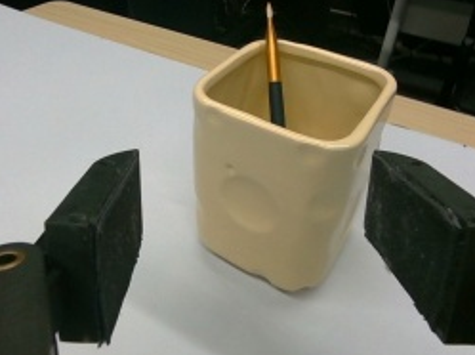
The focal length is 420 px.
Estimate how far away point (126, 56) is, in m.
0.459
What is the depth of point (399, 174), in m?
0.086
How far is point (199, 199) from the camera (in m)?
0.227
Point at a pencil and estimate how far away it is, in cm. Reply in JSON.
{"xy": [273, 71], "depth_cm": 23.0}
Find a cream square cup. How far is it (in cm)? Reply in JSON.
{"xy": [279, 178], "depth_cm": 18.0}
